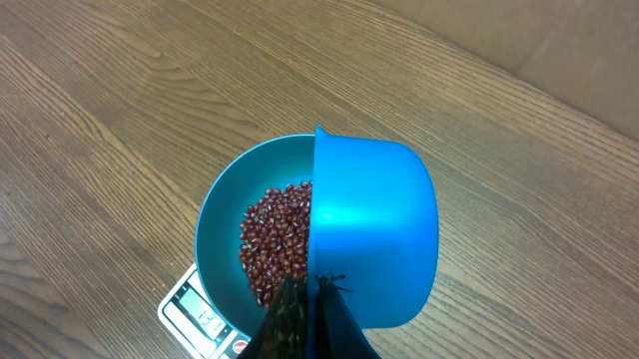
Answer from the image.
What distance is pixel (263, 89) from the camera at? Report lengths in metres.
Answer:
0.425m
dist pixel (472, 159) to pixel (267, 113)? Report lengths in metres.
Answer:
0.255m
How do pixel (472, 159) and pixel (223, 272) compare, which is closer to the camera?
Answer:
pixel (223, 272)
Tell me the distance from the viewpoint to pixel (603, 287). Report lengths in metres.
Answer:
0.322m
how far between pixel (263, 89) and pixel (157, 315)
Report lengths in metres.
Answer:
0.291m
